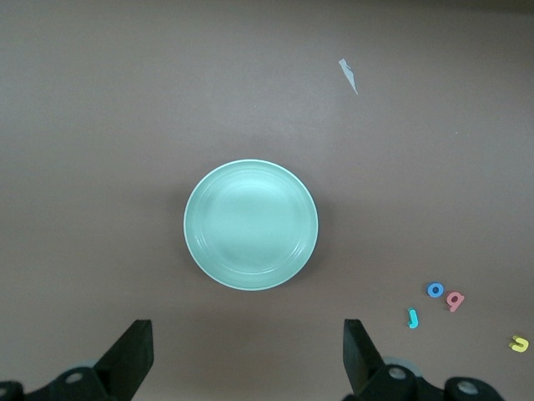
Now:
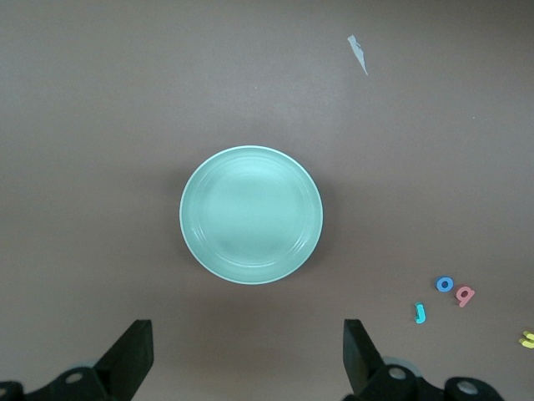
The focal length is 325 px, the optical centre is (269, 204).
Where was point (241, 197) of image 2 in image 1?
[241, 208]
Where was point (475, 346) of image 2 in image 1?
[466, 350]
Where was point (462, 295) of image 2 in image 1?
[453, 300]
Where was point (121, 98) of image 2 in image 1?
[130, 117]
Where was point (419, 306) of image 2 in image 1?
[411, 311]
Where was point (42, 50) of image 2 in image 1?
[59, 73]
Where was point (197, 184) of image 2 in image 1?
[200, 195]
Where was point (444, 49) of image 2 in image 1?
[427, 71]
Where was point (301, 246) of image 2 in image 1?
[298, 253]
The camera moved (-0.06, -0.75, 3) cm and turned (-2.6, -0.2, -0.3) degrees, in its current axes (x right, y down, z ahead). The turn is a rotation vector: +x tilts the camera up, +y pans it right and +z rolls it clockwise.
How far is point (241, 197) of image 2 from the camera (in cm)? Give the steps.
Same point in image 1: (241, 208)
Lens distortion: small
With the camera's turn undone = (241, 208) rotated by (2.6, 0.2, 0.3) degrees = (242, 193)
Disparity in y = 193 - 197 = -4 px, too small to triangulate
Estimated depth ≈ 46.4 cm
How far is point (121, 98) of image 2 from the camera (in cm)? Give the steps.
Same point in image 1: (130, 117)
Lens distortion: small
With the camera's turn undone = (130, 117) rotated by (2.6, 0.2, 0.3) degrees = (130, 100)
Disparity in x = 130 - 121 = 9 px, too small to triangulate
Estimated depth ≈ 44.0 cm
